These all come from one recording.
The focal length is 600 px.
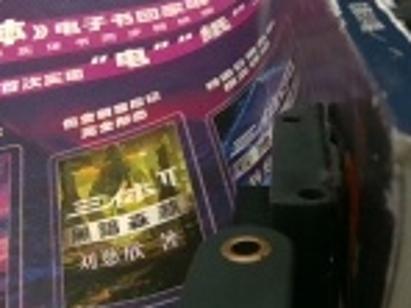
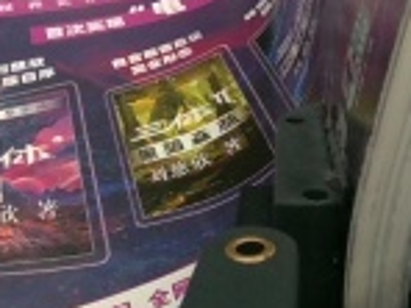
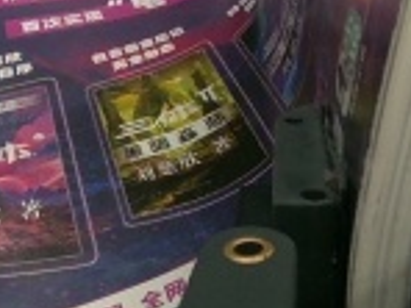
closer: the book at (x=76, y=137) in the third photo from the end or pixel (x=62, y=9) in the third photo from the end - the book at (x=76, y=137) in the third photo from the end
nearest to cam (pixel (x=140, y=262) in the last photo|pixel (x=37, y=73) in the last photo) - pixel (x=140, y=262) in the last photo
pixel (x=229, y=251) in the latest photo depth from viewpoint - 74 millimeters
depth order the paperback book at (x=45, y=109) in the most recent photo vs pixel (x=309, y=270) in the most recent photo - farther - the paperback book at (x=45, y=109) in the most recent photo
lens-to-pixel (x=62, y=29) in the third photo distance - 204 millimeters
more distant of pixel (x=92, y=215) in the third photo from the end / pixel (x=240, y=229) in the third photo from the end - pixel (x=92, y=215) in the third photo from the end
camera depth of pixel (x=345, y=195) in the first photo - 76 millimeters
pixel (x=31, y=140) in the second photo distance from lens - 175 millimeters
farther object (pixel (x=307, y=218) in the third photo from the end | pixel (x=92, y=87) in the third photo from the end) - pixel (x=92, y=87) in the third photo from the end
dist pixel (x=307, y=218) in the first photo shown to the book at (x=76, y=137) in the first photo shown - 124 millimeters
